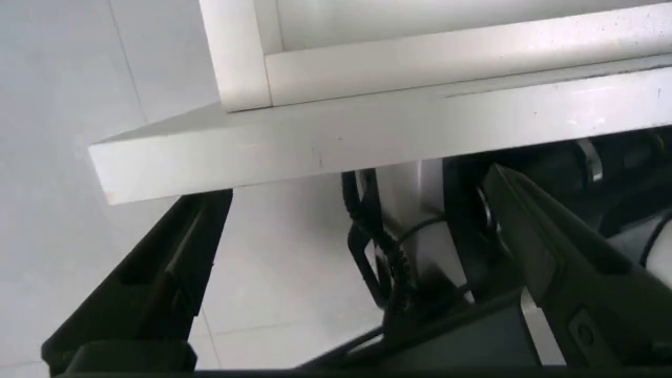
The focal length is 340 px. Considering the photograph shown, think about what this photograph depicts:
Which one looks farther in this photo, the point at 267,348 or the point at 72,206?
the point at 267,348

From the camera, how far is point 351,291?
761 mm

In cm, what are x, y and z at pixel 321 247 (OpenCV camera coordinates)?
(-2.2, 11.2, 70.7)

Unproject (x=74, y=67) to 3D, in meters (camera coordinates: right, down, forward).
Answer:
(-0.414, -0.200, 0.543)

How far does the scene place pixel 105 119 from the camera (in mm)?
574

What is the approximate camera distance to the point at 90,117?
571 mm

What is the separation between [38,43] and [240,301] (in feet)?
1.906

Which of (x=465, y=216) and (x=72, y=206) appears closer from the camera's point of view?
(x=465, y=216)

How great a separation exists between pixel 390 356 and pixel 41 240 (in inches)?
28.40

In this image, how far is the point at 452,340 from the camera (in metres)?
0.255

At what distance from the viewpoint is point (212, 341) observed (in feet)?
2.594

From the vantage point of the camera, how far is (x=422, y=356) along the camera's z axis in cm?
25.8

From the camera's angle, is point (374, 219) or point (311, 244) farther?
point (311, 244)

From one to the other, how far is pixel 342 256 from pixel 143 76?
0.492 m

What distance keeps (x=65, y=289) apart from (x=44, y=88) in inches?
15.94

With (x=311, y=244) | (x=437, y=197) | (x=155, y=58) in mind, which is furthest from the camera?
(x=311, y=244)

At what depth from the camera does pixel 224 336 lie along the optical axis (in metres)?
0.787

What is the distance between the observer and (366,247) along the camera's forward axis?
1.670ft

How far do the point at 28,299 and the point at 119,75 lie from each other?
20.60 inches

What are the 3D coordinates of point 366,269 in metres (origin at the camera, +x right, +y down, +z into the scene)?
(0.050, 0.112, 0.499)

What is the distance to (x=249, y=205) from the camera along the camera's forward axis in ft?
2.160

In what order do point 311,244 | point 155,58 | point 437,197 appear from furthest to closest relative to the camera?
point 311,244, point 155,58, point 437,197

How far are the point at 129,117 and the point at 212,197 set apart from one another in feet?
1.866
